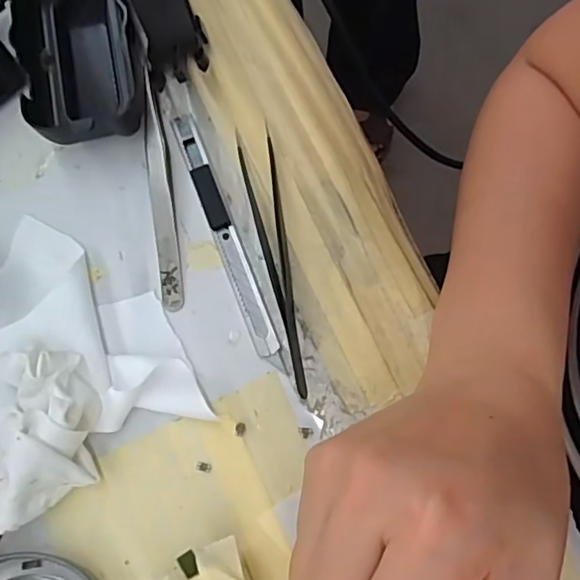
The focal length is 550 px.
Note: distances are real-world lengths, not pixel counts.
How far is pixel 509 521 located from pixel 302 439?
112 mm

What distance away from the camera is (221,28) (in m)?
0.296

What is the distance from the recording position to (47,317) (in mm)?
250

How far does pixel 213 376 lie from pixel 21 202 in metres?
0.131

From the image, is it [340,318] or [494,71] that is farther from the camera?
[494,71]

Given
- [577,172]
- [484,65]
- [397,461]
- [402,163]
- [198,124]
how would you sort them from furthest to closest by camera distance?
[484,65] → [402,163] → [198,124] → [577,172] → [397,461]

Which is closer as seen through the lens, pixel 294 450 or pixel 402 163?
pixel 294 450

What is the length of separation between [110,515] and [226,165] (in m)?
0.168

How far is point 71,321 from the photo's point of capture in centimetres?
25.1

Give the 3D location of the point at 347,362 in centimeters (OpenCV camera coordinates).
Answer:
(2.6, 3.3, 24.1)

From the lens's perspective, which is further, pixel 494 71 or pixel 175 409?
pixel 494 71

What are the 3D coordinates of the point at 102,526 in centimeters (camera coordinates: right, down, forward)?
(-7.8, 10.0, 23.3)

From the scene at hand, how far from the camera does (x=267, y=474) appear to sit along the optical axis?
0.230m

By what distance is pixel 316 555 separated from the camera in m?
0.148

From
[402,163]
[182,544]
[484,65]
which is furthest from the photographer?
[484,65]

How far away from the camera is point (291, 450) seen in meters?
0.231

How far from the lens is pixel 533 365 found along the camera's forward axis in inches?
7.39

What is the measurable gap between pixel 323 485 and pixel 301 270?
12.0 centimetres

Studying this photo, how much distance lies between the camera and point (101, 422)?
0.788 feet

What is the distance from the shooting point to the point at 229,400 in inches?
9.49

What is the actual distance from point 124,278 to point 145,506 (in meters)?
0.104

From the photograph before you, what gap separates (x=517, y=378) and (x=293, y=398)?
97mm

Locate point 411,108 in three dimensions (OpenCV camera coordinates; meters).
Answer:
(0.273, -0.399, 1.228)
